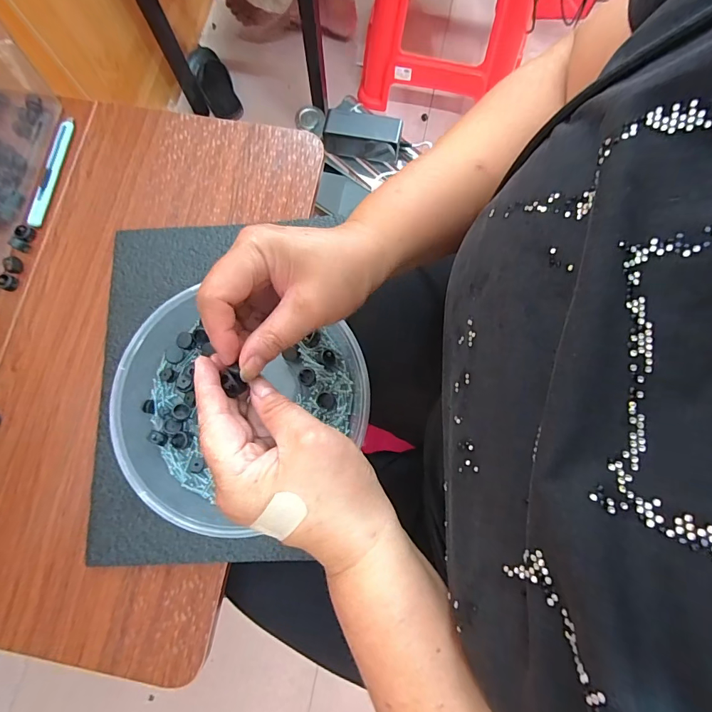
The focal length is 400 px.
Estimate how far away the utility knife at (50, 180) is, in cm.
47.2
